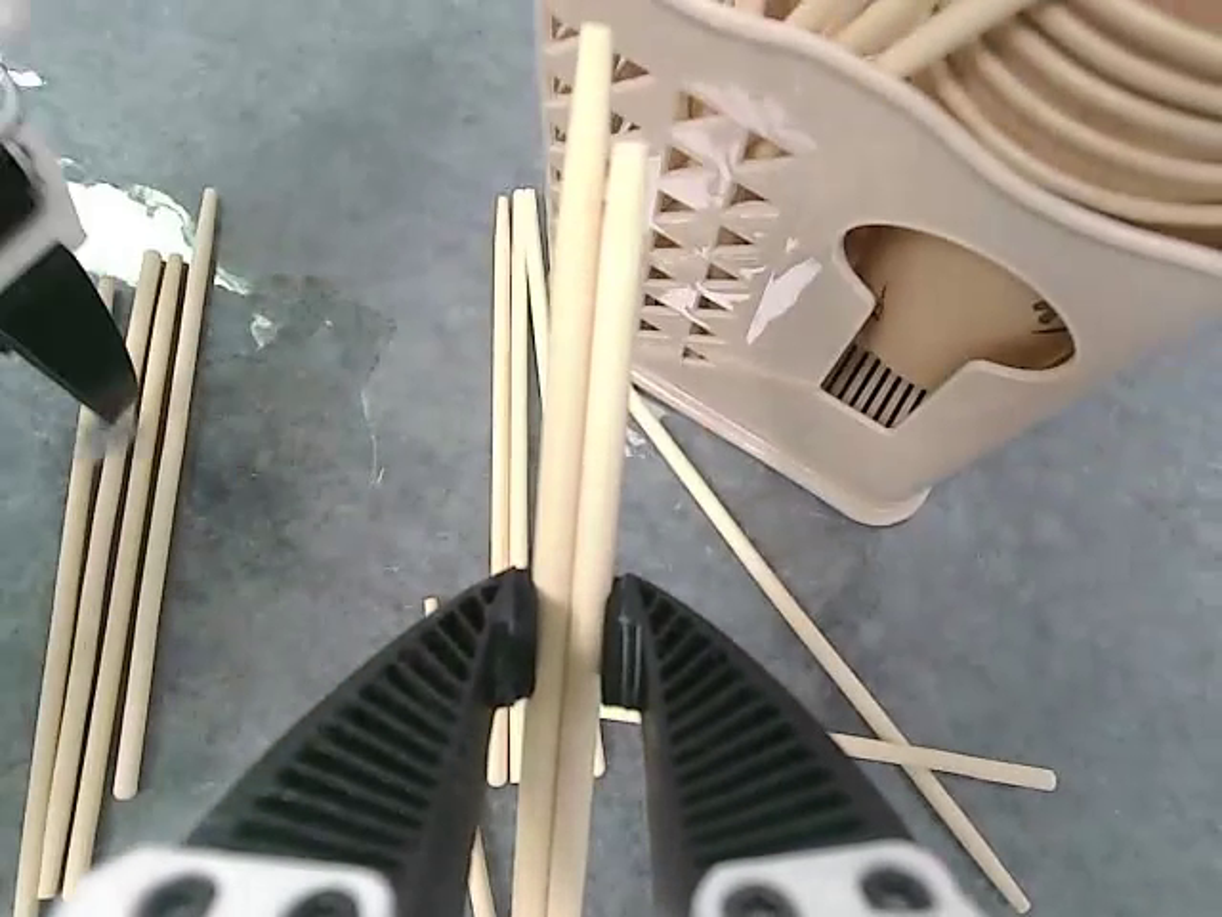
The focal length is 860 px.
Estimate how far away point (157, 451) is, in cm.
27.0
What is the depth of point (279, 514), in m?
0.27
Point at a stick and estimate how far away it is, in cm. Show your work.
Location: (205, 228)
Edges: (122, 798), (211, 189)
Size in the image = √((211 - 122)² + (798 - 189)²) = 615 px
Physical size ≈ 19.9 cm
Depth = focal length · physical size / size in the image = 860 · 19.9 / 615 = 27.8 cm
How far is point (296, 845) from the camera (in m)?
0.08
